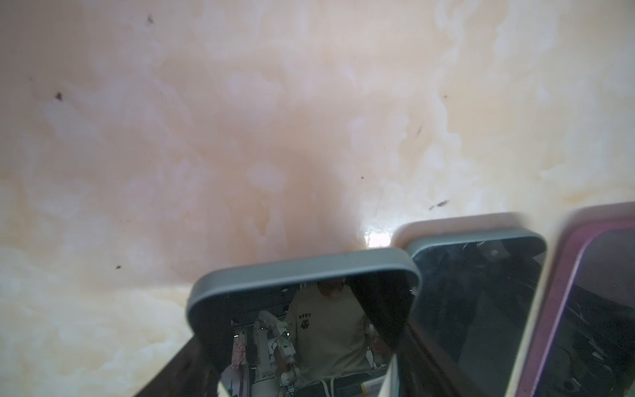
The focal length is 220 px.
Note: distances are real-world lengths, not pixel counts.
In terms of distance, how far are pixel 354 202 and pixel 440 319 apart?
77 millimetres

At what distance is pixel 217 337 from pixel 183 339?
0.257 ft

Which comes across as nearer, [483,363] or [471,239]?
[471,239]

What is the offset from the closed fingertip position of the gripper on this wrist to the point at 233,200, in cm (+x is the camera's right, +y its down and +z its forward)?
(-3.4, -5.0, 0.9)

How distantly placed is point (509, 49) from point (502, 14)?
0.01m

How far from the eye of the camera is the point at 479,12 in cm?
8.8

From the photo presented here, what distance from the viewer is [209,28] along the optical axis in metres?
0.08

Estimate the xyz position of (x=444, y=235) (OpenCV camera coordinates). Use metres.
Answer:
(0.067, 0.017, 0.110)

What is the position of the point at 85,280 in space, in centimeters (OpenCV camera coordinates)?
(-11.2, 3.8, 11.1)

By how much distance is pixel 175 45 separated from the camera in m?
0.09

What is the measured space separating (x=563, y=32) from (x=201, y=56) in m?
0.15

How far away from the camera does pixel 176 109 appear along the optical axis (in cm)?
9.1

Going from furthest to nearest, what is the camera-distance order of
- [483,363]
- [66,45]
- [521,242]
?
[483,363]
[521,242]
[66,45]

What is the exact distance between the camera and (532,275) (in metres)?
0.11

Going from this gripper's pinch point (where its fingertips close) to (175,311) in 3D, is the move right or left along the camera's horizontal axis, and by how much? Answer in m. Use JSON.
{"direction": "left", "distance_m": 0.071}

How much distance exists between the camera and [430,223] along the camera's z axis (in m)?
0.11

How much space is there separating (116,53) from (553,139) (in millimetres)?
191

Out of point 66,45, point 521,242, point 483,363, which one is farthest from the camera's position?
point 483,363

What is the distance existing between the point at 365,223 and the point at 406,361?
2.18 inches

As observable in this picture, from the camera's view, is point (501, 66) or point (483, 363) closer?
point (501, 66)

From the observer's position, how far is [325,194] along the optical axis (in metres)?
0.10

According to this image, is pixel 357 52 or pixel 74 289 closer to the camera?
pixel 357 52

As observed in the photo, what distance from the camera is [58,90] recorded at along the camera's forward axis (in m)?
0.09

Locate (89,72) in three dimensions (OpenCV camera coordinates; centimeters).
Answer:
(-8.5, -4.6, 8.6)

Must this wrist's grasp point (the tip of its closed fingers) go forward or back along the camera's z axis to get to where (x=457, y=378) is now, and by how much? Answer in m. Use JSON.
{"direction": "back", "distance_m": 0.038}

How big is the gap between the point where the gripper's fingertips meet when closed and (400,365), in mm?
38

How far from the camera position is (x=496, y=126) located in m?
0.10
